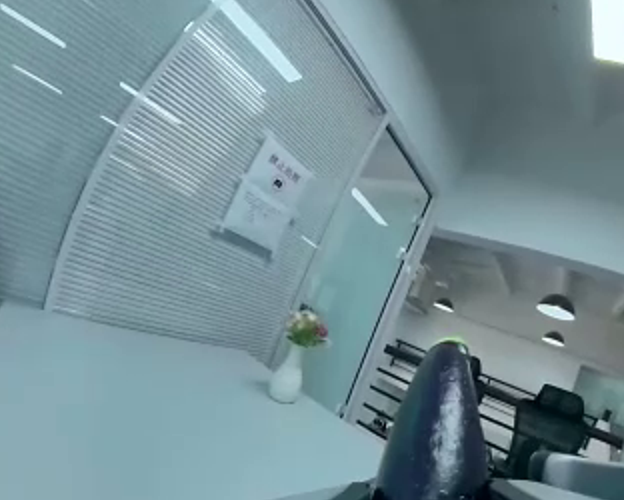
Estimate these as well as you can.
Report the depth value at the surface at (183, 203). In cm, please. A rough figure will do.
Measured from the camera, the surface at (183, 203) is 137 cm away.
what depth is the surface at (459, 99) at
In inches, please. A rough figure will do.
The range from the camera to the surface at (459, 99) is 101 in.
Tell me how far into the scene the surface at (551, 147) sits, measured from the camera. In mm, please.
From where the picture was taken, the surface at (551, 147) is about 2325 mm away.
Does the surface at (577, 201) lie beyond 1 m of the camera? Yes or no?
Yes
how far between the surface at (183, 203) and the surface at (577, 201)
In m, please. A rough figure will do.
The vector from the surface at (183, 203) to the surface at (577, 201) has a length of 2.75 m.
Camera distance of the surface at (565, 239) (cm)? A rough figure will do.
The distance between the lens and the surface at (565, 239) is 189 cm.
